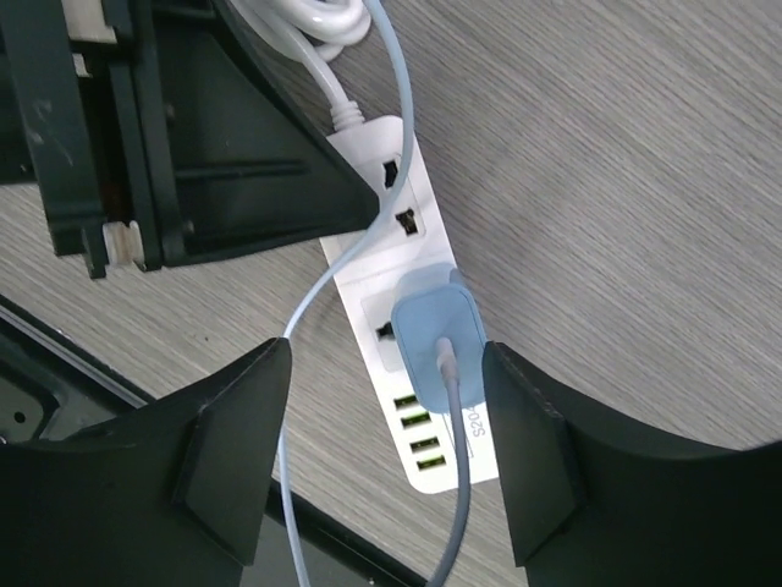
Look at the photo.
Must the jaws be moved left so they line up with the white power strip at [413, 243]?
1. No
2. Yes
1
What is the Euclidean distance from the gripper fingertips to the blue plug at [435, 308]? No need to be exact.
21 millimetres.
How much more must the gripper move forward for its fingers to be level with the white power strip at [413, 243]?
1. 14 millimetres
2. 22 millimetres
3. 53 millimetres
4. 34 millimetres
3
